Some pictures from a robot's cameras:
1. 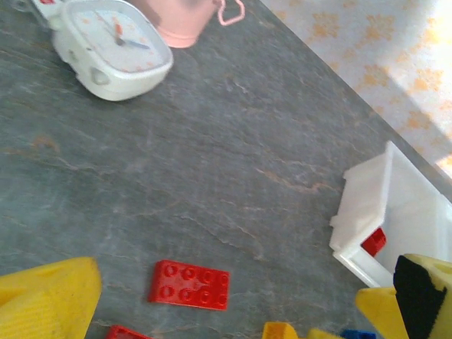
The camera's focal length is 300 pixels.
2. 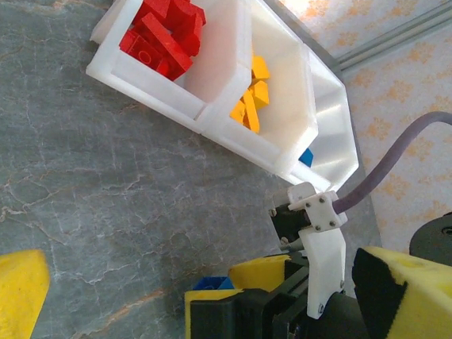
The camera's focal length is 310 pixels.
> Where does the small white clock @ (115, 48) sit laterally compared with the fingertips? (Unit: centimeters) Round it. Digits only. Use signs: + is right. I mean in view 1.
-12
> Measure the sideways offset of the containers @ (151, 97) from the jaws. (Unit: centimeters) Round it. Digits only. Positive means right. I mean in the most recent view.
-4
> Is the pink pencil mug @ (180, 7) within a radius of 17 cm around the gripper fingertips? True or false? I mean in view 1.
false
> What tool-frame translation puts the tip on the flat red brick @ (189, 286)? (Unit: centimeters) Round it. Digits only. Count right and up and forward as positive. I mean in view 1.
[-5, -13, 11]
